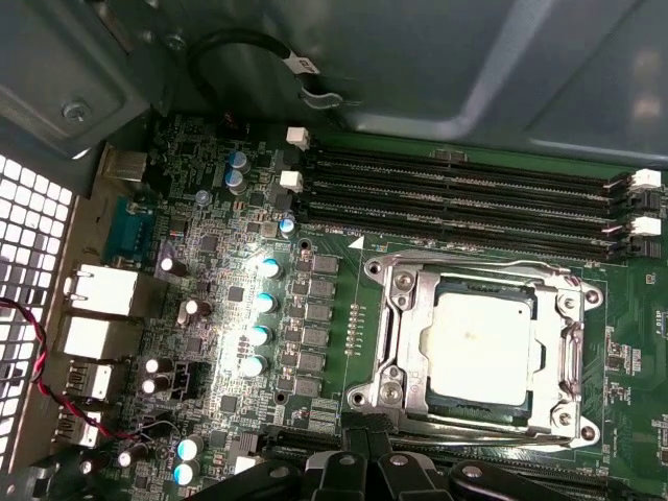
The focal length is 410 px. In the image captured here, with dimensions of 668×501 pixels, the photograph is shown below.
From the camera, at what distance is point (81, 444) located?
158 mm

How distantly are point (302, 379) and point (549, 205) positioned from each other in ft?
0.43

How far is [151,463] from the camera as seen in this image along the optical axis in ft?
0.56

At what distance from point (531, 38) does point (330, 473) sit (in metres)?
0.14

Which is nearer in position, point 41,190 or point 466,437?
point 41,190

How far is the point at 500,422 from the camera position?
0.17 metres

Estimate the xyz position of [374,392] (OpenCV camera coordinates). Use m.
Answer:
(0.016, 0.056, 0.169)

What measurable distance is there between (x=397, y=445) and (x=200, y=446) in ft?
0.26

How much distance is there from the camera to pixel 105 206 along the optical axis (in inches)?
6.67

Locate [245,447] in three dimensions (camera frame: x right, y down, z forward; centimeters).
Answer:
(-3.3, 7.1, 15.2)

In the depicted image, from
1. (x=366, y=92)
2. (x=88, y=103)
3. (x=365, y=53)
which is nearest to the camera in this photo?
(x=88, y=103)

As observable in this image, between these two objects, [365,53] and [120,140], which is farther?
[120,140]

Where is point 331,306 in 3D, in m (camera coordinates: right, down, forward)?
(-0.001, 0.021, 0.176)

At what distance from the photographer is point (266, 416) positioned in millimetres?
172

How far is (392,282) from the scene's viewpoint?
0.18m

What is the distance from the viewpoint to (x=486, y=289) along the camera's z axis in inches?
6.92

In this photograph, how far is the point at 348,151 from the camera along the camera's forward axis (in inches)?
7.45

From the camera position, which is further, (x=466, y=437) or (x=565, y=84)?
(x=466, y=437)

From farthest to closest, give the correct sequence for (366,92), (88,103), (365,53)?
(366,92), (365,53), (88,103)

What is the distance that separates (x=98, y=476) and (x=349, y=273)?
0.13 m

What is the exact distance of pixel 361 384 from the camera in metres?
0.17

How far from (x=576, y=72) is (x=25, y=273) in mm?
196
